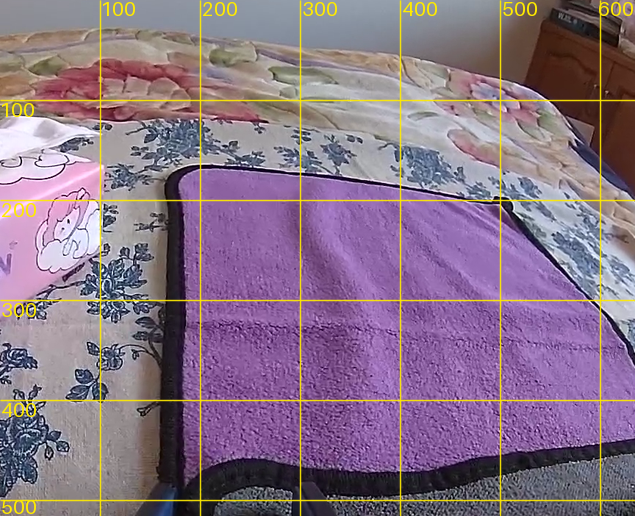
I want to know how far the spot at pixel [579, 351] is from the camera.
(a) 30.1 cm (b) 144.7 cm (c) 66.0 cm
(a)
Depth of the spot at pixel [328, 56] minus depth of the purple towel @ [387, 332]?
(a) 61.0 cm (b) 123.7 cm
(a)
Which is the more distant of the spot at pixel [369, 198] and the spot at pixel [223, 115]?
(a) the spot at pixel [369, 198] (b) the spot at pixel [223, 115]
(b)
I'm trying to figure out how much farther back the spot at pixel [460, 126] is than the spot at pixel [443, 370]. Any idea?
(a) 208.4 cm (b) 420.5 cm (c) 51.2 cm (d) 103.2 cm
(c)
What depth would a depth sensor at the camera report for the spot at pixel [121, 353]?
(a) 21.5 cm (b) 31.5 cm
(a)
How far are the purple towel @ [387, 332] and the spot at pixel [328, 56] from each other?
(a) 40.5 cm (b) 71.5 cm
(b)
